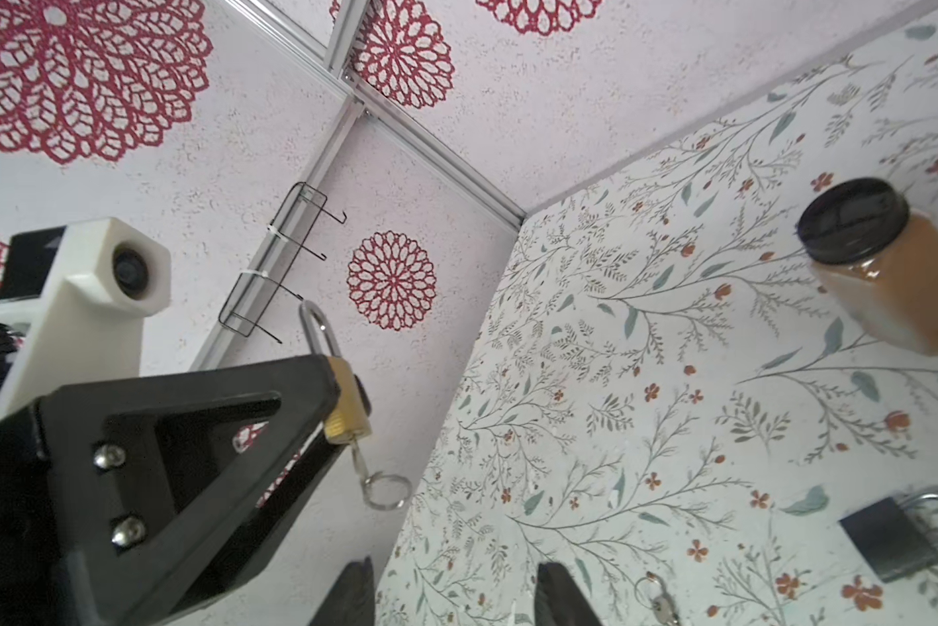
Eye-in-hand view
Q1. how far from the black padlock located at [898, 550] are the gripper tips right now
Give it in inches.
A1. Estimated at 10.6 inches.

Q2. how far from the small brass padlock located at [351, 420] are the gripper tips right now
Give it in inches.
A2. Estimated at 2.4 inches.

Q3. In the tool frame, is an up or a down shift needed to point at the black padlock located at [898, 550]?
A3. Move the gripper down.

